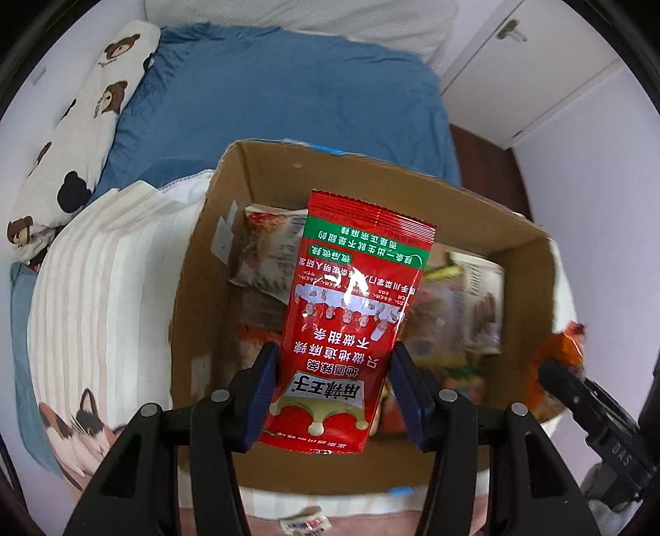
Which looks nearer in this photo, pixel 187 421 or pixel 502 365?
pixel 187 421

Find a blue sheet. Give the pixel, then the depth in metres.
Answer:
(268, 103), 0.779 metres

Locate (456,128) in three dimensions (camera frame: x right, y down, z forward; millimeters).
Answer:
(907, -1073, 1419)

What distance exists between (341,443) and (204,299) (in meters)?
0.146

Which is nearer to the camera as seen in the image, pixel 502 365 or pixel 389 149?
pixel 502 365

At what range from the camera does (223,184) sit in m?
0.175

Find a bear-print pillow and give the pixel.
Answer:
(83, 136)

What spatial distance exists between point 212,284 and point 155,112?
2.979 ft

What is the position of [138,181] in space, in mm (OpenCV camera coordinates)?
(-304, -153, 296)

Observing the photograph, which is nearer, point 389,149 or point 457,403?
point 457,403

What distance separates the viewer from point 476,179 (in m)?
1.361

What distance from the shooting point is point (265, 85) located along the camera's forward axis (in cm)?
78.8

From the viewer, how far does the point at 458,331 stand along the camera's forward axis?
244 mm

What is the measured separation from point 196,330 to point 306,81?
44.28 inches

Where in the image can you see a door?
(528, 66)

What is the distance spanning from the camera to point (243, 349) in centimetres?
22.6

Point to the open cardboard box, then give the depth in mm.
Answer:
[194,289], 165 mm

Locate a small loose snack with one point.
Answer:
(305, 526)

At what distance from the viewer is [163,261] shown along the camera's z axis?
0.220 m

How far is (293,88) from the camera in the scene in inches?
32.53

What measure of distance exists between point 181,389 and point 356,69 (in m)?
1.381

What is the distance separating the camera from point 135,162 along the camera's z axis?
56.5cm

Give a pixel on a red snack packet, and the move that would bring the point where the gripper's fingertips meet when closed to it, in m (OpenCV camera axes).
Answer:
(355,313), offset (0.011, -0.020, -0.026)
